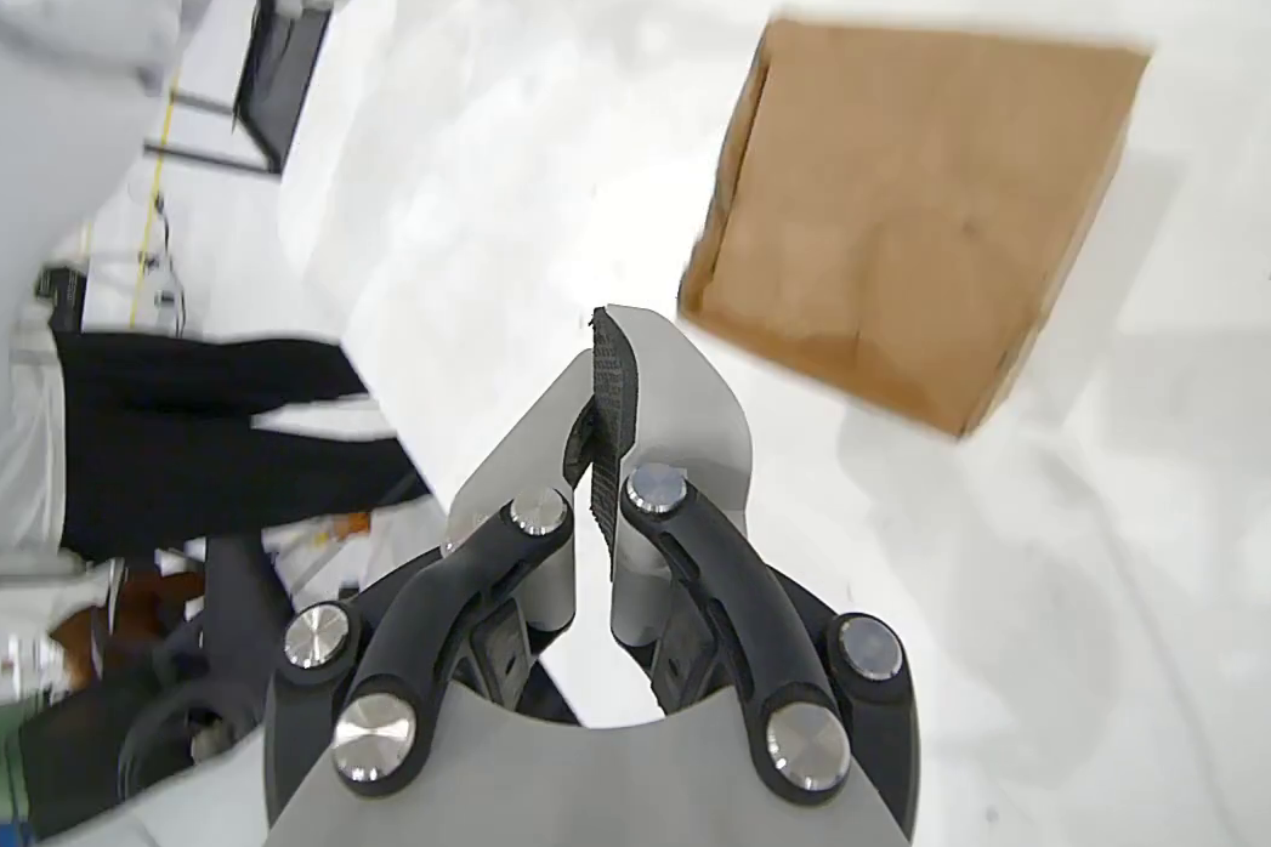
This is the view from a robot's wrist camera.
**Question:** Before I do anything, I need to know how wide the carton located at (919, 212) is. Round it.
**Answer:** Approx. 9 centimeters

